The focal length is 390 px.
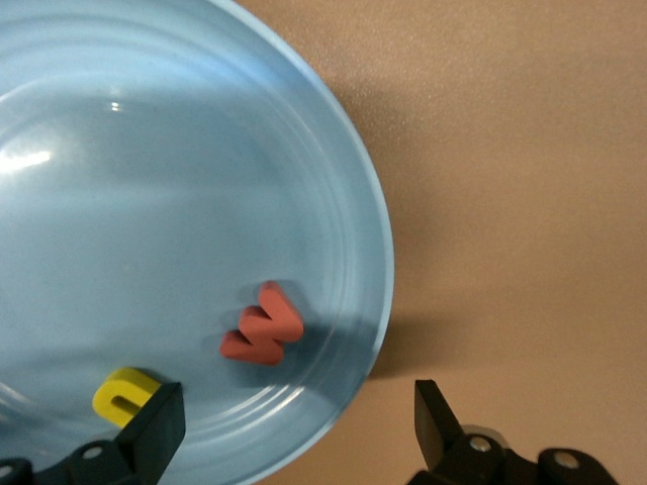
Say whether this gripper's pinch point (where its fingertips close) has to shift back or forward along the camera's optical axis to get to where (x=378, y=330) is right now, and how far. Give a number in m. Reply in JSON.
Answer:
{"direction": "back", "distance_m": 0.025}

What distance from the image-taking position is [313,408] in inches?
6.07

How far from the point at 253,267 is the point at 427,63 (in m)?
0.10

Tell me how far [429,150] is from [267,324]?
9.1cm

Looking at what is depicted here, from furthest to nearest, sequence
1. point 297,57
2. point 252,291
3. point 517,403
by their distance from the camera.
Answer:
point 517,403 > point 252,291 > point 297,57

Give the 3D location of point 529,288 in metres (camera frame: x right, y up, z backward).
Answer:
(0.088, -0.019, -0.169)

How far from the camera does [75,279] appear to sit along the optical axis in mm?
150

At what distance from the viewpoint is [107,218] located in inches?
5.66

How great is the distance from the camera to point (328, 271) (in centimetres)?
15.2

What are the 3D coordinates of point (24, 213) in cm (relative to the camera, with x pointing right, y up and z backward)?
(-10.9, 1.1, -14.1)

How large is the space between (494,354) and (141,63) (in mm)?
183

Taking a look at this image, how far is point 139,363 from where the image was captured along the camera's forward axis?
6.44 inches

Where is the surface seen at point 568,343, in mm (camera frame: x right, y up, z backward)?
(112, -46, -180)

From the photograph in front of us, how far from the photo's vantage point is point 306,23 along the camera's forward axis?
13.1 centimetres

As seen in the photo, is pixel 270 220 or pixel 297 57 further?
pixel 270 220

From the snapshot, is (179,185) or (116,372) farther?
(116,372)

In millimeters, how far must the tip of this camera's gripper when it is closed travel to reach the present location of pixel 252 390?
22

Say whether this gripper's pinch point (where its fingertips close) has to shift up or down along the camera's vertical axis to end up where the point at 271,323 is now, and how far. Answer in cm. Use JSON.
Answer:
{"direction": "up", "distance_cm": 2.9}

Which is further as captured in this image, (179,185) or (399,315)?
(399,315)

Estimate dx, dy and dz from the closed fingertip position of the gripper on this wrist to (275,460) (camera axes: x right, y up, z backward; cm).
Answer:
(-0.9, -2.5, 1.1)

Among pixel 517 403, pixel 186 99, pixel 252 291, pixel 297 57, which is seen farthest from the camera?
pixel 517 403

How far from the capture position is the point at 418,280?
16.4 centimetres

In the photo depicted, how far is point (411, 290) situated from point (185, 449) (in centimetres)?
12.0

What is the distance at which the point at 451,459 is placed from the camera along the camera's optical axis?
9.7cm

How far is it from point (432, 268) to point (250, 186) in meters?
0.08

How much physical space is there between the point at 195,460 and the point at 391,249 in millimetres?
126

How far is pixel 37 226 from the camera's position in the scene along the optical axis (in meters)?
0.14
